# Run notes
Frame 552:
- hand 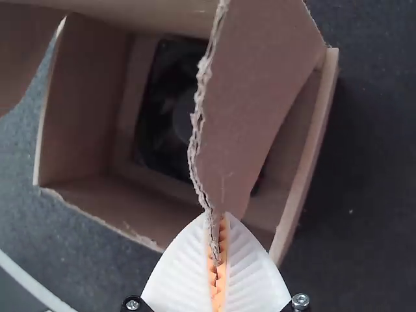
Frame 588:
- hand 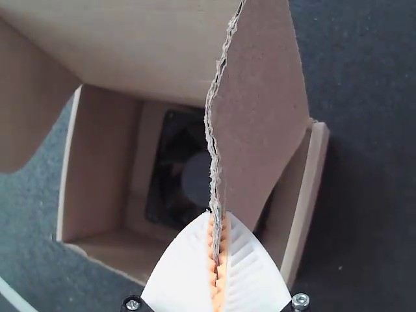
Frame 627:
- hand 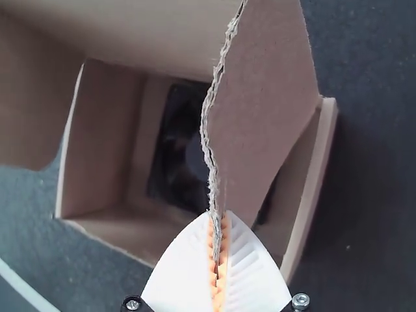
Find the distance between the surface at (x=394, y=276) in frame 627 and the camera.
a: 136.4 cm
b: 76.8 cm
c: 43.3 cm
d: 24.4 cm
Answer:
d
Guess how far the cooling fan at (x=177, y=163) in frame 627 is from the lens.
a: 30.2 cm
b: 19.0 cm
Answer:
a
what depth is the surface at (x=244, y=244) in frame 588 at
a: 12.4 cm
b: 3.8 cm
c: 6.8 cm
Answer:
a
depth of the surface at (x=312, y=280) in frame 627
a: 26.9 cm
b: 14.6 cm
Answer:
a
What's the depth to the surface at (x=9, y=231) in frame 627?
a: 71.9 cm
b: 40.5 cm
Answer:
b
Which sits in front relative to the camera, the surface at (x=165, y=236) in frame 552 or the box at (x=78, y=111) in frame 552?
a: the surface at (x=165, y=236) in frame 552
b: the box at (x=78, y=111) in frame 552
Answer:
a
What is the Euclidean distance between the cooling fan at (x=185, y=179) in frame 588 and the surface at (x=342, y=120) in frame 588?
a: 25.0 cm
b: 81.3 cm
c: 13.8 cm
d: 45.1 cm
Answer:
c
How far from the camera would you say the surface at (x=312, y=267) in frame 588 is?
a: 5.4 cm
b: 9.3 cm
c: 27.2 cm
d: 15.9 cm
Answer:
c
